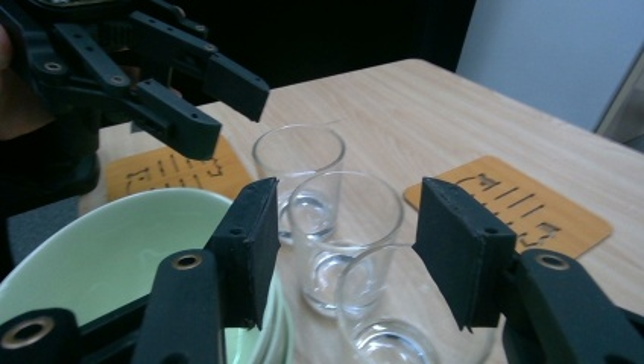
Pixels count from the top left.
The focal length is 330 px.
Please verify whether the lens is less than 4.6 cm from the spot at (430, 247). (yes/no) No
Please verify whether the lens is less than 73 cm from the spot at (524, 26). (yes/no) No
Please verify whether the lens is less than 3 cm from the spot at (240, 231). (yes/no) No
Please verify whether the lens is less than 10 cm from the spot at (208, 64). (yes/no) No
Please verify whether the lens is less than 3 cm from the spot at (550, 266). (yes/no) No
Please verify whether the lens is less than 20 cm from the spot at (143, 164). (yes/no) No
